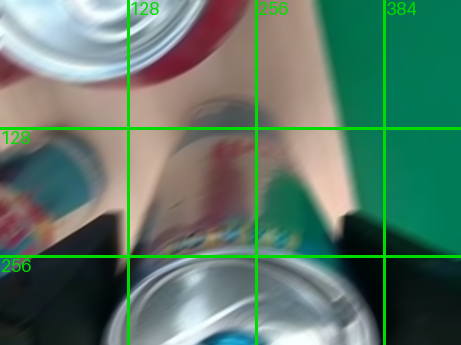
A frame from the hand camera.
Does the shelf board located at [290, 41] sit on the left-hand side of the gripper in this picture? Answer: No
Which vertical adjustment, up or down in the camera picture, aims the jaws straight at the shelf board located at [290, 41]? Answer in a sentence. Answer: For pointing at the shelf board located at [290, 41], the required shift in the wrist image is up.
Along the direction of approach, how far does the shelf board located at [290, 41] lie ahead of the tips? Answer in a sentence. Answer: The approach depth from the fingertips to the shelf board located at [290, 41] is about 0.127 metres.
